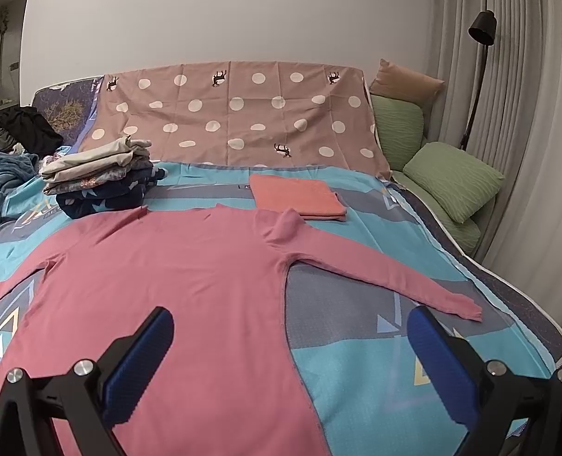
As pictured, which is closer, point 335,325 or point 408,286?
point 335,325

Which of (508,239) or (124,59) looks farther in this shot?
(124,59)

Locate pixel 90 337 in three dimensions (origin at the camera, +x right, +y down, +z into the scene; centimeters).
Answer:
(-22.8, 13.1, 26.5)

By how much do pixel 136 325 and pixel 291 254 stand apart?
252mm

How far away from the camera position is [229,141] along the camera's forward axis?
1.095m

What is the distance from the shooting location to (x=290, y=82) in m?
1.292

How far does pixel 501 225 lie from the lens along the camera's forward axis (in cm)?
100.9

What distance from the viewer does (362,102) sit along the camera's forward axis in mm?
1322

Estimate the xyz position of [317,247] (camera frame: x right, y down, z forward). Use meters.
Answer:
(0.062, 0.034, 0.479)

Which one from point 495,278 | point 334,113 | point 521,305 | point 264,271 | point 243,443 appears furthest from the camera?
point 334,113

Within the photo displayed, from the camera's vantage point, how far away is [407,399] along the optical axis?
0.245 meters

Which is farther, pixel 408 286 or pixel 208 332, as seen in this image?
pixel 408 286

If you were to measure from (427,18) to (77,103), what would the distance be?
2130 millimetres

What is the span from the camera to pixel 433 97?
136.1 centimetres

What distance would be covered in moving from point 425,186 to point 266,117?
796mm

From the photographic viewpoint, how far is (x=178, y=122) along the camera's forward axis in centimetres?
116.7

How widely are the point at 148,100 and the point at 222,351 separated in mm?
1312

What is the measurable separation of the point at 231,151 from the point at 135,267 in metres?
0.750

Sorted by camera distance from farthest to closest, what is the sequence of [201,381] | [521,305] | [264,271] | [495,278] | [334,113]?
[334,113] → [495,278] → [521,305] → [264,271] → [201,381]

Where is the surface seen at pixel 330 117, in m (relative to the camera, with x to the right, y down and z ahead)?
(0.237, -0.534, 1.284)

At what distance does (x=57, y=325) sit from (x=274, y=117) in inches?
47.07

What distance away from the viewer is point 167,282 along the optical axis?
1.224ft

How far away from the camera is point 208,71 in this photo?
1.245m
